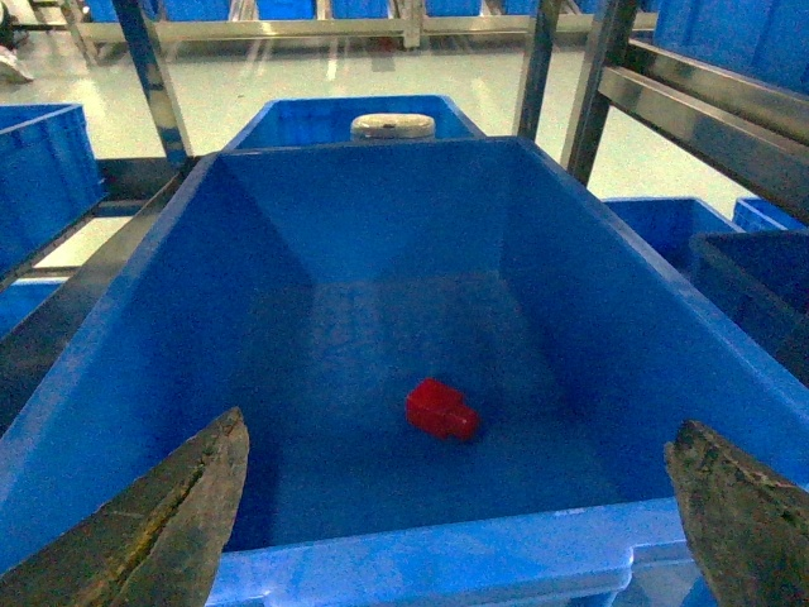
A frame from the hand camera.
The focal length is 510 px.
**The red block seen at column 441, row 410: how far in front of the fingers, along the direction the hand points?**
241 millimetres.

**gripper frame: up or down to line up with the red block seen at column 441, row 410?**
Down.

